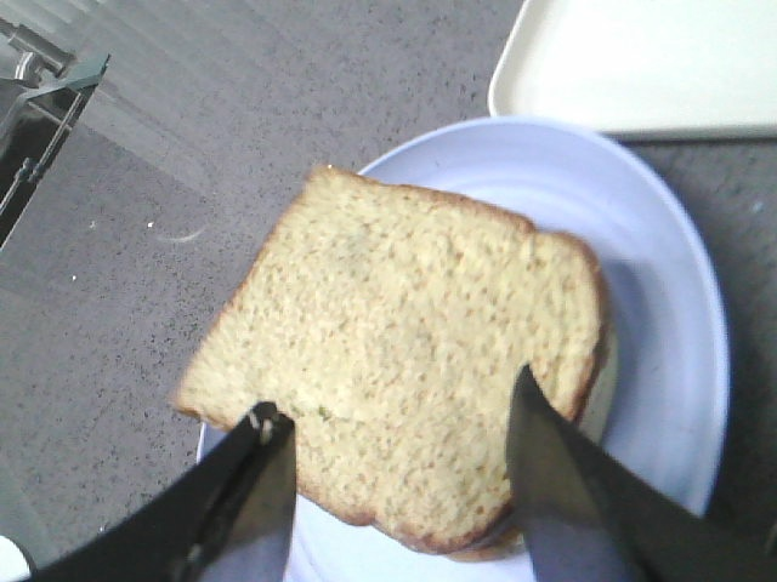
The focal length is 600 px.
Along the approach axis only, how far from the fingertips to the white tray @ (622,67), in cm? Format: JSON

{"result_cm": 16.3}

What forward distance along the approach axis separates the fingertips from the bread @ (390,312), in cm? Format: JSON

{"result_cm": 8.7}

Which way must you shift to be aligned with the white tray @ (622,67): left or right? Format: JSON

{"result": "right"}

